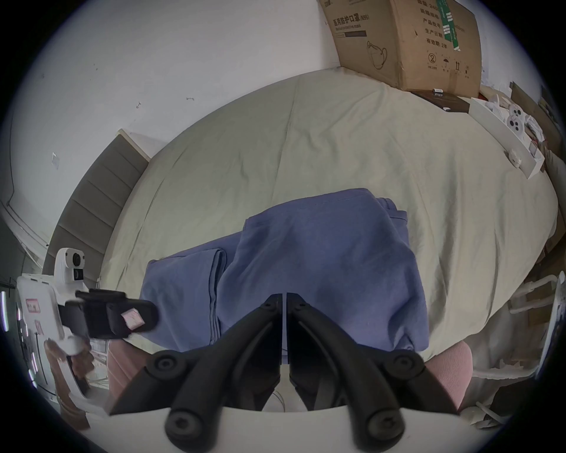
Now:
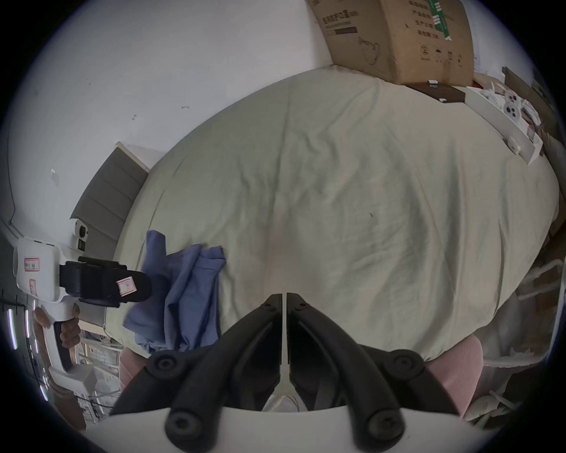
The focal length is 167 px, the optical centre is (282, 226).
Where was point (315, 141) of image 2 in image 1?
[317, 140]
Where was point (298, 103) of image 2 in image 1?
[302, 102]
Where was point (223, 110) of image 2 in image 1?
[227, 104]
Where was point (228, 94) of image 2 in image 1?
[233, 88]
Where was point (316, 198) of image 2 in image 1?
[315, 196]
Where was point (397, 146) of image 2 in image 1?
[398, 150]
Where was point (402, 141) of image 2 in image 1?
[403, 145]
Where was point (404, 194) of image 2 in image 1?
[402, 197]
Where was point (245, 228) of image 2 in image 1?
[242, 221]
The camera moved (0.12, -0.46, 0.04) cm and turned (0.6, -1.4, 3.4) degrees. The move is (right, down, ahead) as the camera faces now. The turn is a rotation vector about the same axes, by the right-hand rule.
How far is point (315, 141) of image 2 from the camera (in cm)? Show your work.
Same point in image 1: (317, 140)
Lens distortion: too large to triangulate
Depth by eye ≈ 29.8 cm
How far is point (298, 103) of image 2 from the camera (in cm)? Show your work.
Same point in image 1: (302, 102)
Lens distortion: too large to triangulate
Depth by eye ≈ 42.7 cm
